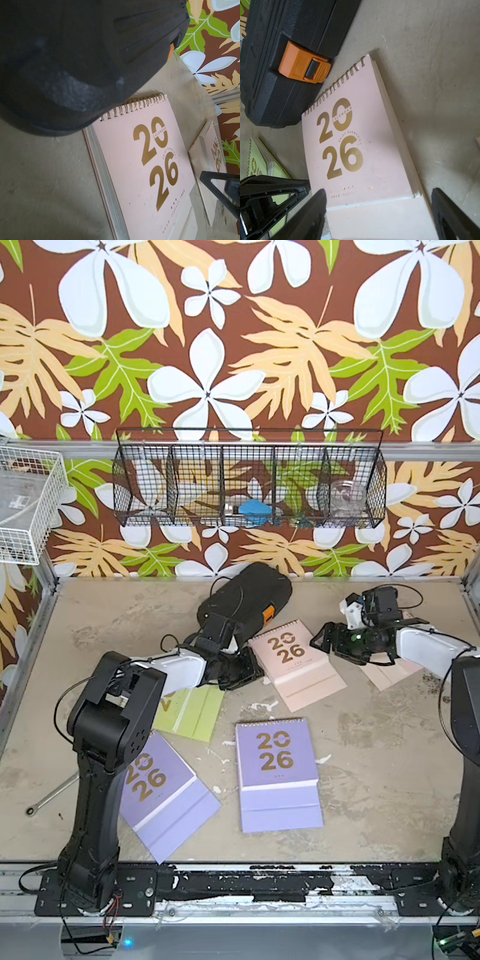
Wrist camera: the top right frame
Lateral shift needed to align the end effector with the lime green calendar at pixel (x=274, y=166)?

I'd say 0.225 meters to the left.

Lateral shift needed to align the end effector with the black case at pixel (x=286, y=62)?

I'd say 0.107 meters to the left.

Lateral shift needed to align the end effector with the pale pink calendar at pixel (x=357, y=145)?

I'd say 0.024 meters to the left.

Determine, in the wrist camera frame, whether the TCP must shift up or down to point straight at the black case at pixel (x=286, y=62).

I'd say up.

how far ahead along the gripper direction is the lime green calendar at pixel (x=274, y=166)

Looks like 0.152 meters.

